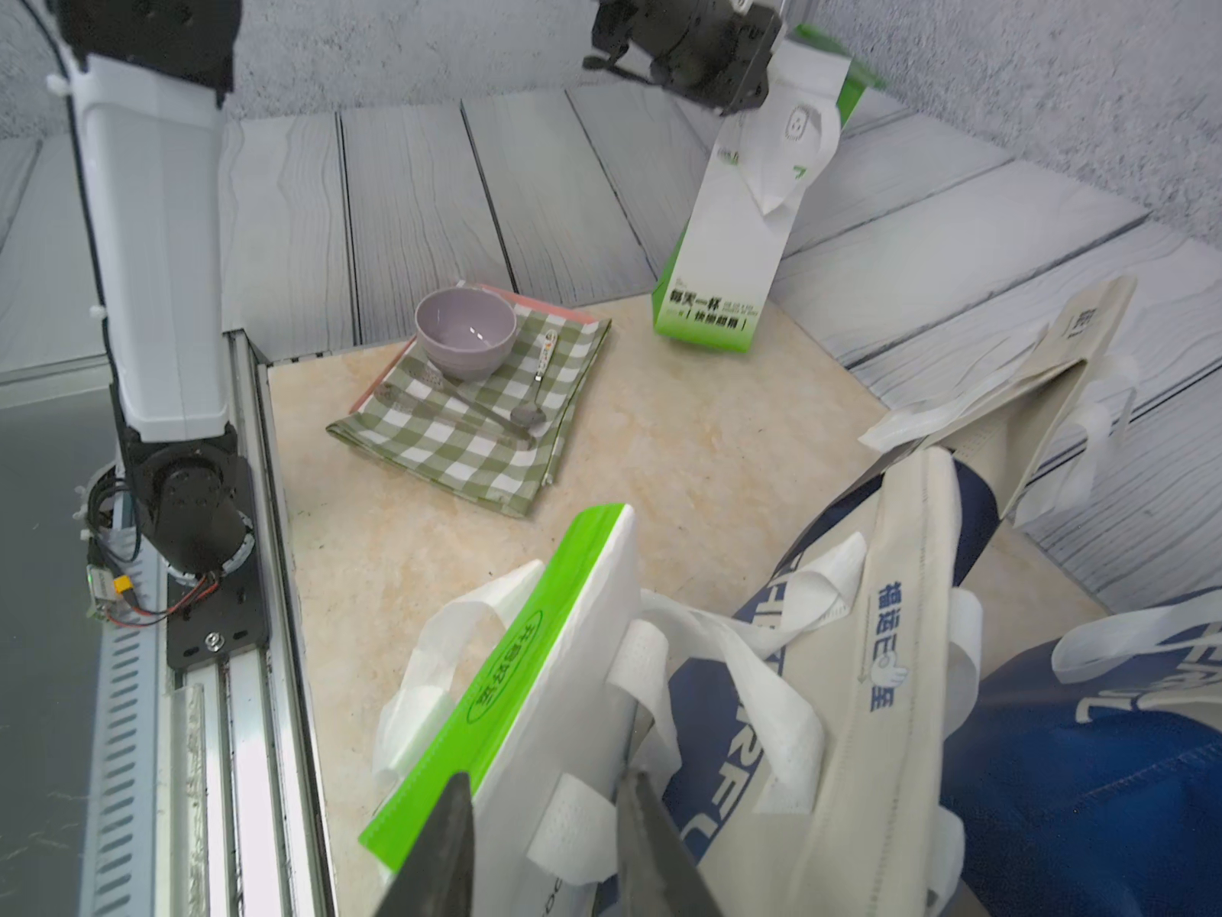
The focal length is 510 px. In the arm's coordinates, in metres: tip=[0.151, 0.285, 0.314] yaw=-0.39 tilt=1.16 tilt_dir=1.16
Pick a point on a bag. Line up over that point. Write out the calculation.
Bag: pixel (1117, 788)
Where the gripper would land: (538, 845)
Offset right in the picture ~ 0.302 m
Offset up in the picture ~ 0.041 m
Picture right, in the arm's axes = (cos(yaw), sin(yaw)) = (cos(-0.39), sin(-0.39)) = (0.925, -0.380)
Picture up, in the arm's axes = (-sin(yaw), cos(yaw)) = (0.380, 0.925)
Move = offset right * picture right + offset up * picture up = 0.302 * (0.925, -0.380) + 0.041 * (0.380, 0.925) = (0.295, -0.077) m
Goal = tip + move = (0.151, 0.285) + (0.295, -0.077) = (0.446, 0.208) m
Length of the move = sqrt(0.295**2 + (-0.077)**2) = 0.305 m
Lined up before the move (within 0.02 m)? 0.305 >= 0.02, so no
